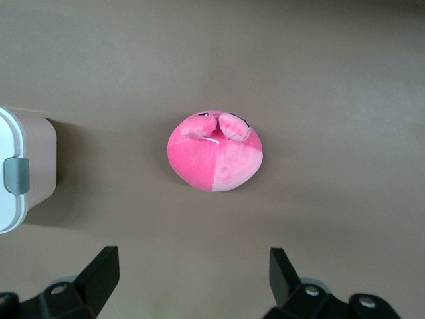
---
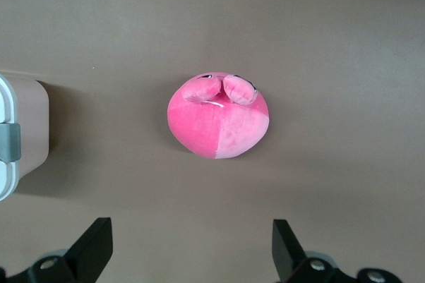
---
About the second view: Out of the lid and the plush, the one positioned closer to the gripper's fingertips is the plush.
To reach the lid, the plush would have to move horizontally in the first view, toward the left.
